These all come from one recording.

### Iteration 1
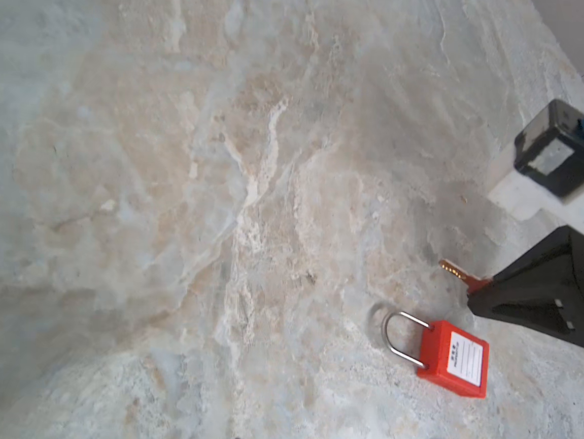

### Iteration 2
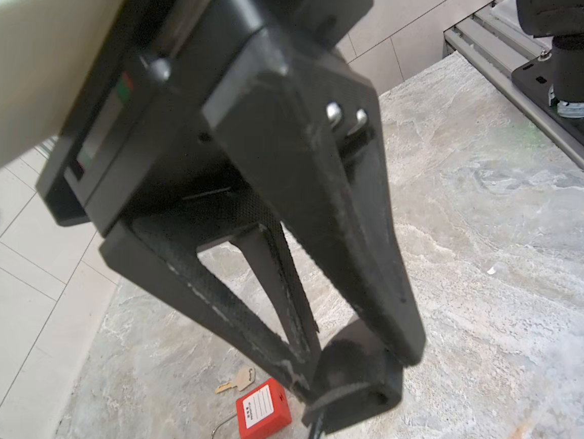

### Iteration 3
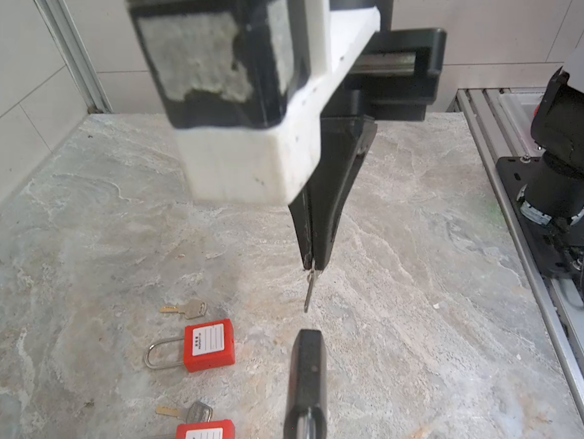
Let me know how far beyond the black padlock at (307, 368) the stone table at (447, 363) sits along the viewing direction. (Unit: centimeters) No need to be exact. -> About 20 centimetres further away.
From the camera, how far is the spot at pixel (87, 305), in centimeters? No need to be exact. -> The camera is 38 centimetres from the spot at pixel (87, 305).
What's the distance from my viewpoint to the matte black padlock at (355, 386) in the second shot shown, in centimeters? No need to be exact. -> About 8 centimetres from the camera.
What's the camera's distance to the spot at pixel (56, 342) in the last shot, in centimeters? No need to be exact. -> Roughly 35 centimetres from the viewpoint.
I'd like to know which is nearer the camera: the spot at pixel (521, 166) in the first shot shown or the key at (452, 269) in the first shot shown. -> The spot at pixel (521, 166) in the first shot shown, by the look of it.
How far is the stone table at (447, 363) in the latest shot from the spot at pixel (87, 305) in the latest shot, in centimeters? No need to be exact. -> About 39 centimetres apart.
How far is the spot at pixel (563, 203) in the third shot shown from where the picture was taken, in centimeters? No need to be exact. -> Its depth is about 39 centimetres.
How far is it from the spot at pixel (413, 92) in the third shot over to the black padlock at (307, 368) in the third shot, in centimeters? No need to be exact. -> They're about 11 centimetres apart.
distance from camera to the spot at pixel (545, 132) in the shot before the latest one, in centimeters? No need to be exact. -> Approximately 36 centimetres.
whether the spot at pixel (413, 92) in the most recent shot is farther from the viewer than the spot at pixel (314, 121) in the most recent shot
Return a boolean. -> True
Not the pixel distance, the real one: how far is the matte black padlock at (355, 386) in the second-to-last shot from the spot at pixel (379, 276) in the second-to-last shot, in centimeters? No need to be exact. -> Close to 3 centimetres.
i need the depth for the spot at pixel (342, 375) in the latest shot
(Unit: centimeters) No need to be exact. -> Around 30 centimetres.
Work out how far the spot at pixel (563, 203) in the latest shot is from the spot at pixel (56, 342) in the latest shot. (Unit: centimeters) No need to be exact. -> Estimated: 58 centimetres.
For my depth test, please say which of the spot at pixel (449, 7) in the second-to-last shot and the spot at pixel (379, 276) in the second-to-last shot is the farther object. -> That would be the spot at pixel (449, 7) in the second-to-last shot.
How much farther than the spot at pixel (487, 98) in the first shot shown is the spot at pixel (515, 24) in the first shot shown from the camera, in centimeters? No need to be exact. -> About 8 centimetres further away.
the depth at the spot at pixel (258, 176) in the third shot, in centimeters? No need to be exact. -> 8 centimetres or so.
